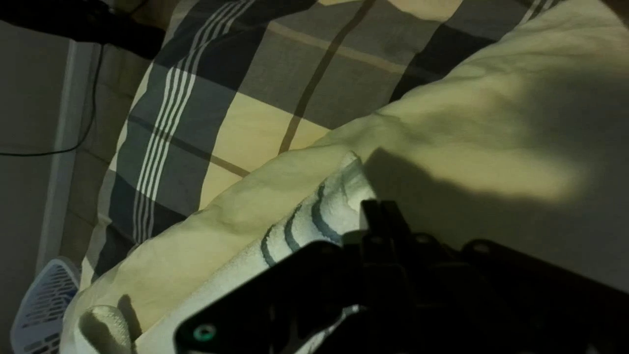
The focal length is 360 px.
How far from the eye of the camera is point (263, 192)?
1.051 feet

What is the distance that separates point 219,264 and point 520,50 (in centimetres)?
29.5

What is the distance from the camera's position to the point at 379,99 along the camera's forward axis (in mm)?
336

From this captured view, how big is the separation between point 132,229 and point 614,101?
50.5 cm

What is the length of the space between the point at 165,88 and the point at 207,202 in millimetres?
153

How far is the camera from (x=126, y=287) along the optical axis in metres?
0.404

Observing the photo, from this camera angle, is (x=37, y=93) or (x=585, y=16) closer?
(x=585, y=16)

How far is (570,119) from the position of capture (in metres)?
0.213

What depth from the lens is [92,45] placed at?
5.102 ft

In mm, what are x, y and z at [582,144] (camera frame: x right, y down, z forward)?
(152, -20, 207)

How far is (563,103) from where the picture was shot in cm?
21.8

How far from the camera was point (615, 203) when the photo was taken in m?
0.195

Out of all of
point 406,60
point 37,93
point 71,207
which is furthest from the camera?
point 71,207

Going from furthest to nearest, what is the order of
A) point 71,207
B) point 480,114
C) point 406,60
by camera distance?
point 71,207 → point 406,60 → point 480,114

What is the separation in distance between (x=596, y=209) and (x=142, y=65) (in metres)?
1.590

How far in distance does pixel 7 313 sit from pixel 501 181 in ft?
7.013

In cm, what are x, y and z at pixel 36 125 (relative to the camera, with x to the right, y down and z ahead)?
(-118.1, -23.0, 152.1)

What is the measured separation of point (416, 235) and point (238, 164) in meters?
0.283

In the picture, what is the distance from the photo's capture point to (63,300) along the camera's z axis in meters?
1.493

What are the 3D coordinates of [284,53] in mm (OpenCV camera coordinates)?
(-34, -133, 378)

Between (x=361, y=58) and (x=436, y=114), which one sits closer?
(x=436, y=114)

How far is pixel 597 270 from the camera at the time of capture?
0.192m

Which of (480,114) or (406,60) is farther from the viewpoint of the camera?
(406,60)
